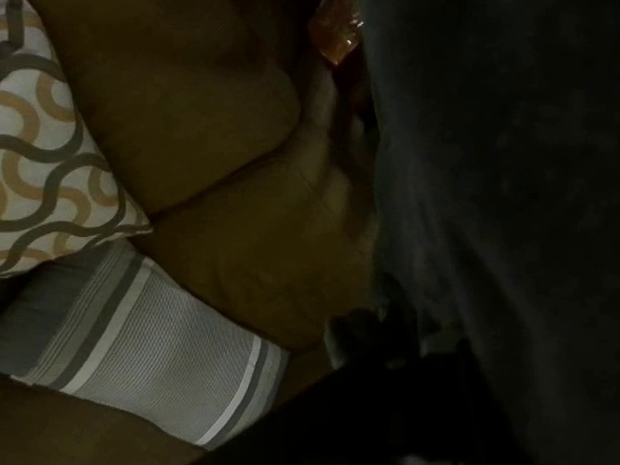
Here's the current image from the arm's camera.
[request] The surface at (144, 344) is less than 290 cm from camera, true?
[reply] Yes.
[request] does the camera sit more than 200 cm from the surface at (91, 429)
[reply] No.
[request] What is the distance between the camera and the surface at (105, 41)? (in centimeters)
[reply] 99.5
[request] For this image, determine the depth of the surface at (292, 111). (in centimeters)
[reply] 113.1
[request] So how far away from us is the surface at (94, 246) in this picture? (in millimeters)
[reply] 1163
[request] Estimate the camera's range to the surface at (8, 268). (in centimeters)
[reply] 109.3
